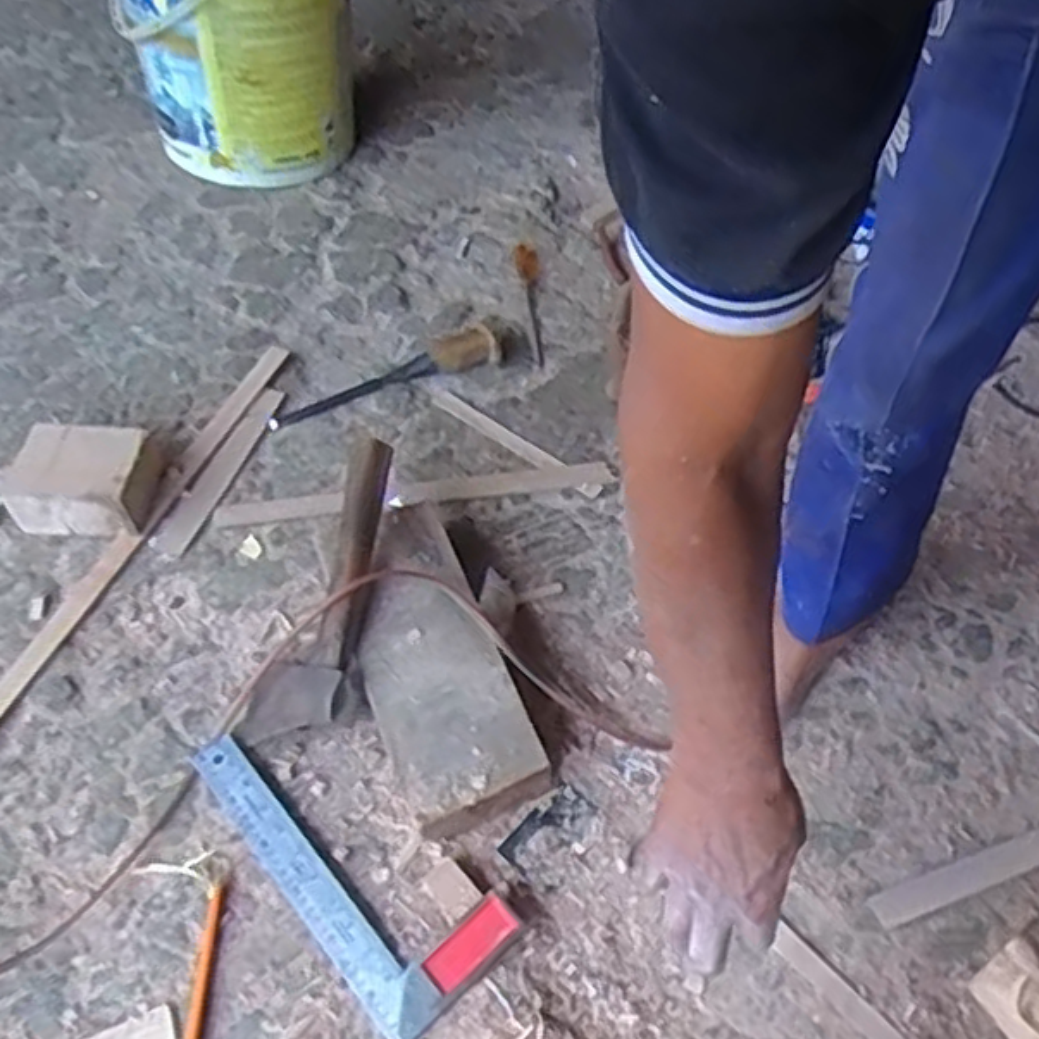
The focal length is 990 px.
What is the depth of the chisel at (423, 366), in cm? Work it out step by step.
Endpoints: (278, 409), (515, 339)
Physical size ≈ 28.9 cm
Apparent size = √((515 - 278)² + (409 - 339)²) = 247 px
Distance from the camera = focal length × physical size / apparent size = 990 × 28.9 / 247 = 115.8 cm
